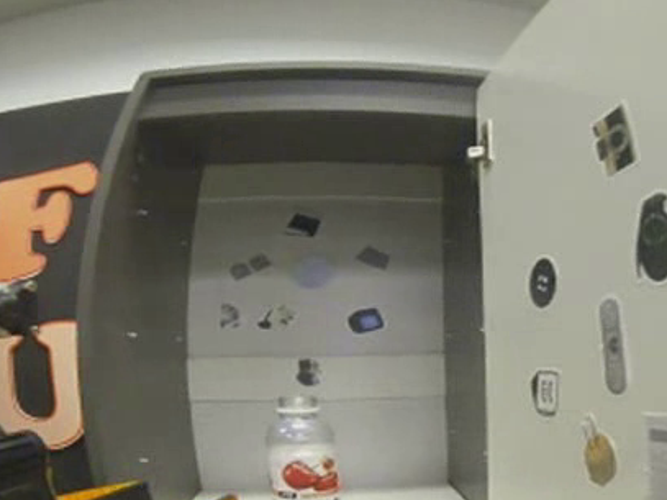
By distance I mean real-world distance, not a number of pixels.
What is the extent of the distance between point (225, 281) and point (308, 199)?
198 mm

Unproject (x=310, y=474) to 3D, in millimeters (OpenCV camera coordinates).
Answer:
(-30, 234, 451)

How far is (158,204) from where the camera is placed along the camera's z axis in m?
0.63

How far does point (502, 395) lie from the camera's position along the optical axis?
42.7 cm

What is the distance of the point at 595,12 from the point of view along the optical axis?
28.2cm

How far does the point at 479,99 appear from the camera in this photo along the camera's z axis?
1.845ft

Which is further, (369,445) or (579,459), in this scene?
(369,445)

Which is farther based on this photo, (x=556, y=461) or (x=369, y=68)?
(x=369, y=68)

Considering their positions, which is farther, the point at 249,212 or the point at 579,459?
the point at 249,212

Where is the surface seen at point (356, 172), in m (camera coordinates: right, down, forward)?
(0.034, -0.147, 0.872)

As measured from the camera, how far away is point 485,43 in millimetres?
1945

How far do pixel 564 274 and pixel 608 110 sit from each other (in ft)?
0.40

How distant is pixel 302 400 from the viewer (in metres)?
0.50

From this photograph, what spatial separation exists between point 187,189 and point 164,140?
14.2 cm

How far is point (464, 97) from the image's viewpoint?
0.59 m

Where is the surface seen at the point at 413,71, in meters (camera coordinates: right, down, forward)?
(0.081, -0.243, 0.587)

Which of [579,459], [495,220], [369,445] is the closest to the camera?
[579,459]

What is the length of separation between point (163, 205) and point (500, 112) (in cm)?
41.9

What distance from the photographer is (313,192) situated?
0.86m

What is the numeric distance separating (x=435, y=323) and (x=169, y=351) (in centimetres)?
40.9

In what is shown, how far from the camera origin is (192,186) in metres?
0.79

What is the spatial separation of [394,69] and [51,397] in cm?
96.0

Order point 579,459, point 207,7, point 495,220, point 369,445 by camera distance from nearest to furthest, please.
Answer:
point 579,459
point 495,220
point 369,445
point 207,7
